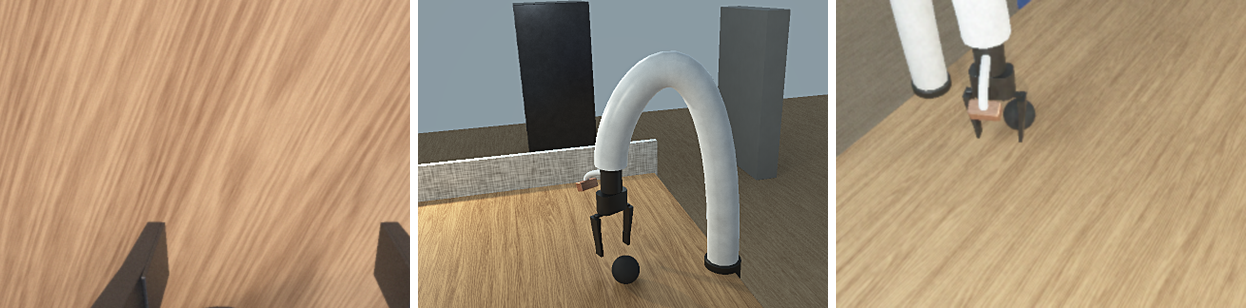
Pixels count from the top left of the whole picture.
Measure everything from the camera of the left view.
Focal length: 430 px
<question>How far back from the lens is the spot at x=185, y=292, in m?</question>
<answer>0.216 metres</answer>
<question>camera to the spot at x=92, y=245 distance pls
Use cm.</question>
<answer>21.2 centimetres</answer>
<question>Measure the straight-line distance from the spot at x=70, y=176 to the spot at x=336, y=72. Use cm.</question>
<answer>12.6 centimetres</answer>
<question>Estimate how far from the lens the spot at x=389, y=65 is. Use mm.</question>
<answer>174 millimetres</answer>
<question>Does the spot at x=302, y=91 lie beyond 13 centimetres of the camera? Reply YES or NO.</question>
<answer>YES</answer>
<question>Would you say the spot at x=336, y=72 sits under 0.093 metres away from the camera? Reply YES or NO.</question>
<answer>NO</answer>
